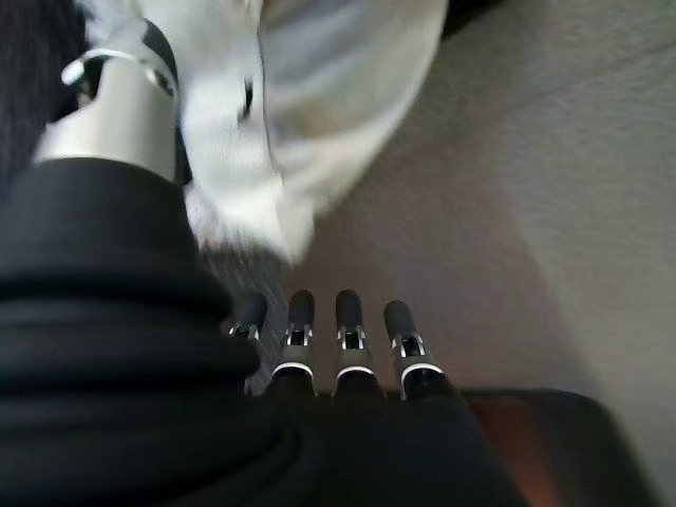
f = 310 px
Determine whether point 29,413 is located at a distance greater than 2 cm from the camera. Answer yes or no. Answer: Yes
Of point 50,440 and point 144,92, which one is farther from the camera? Answer: point 144,92
What is the distance between point 134,434 and point 144,92, measured point to point? Use cm. Leave out the unit. Answer: 6
Which object has the greater depth, point 146,418 or point 157,113? Answer: point 157,113
I want to know how far point 134,434 is from the camera. Use cm. Leave out the unit. Answer: 4
What is the depth value of point 27,420? Use cm. Leave out the unit. Answer: 4
Tell me the distance between point 146,418 and point 157,113. Use cm. Leave out the unit. Answer: 6
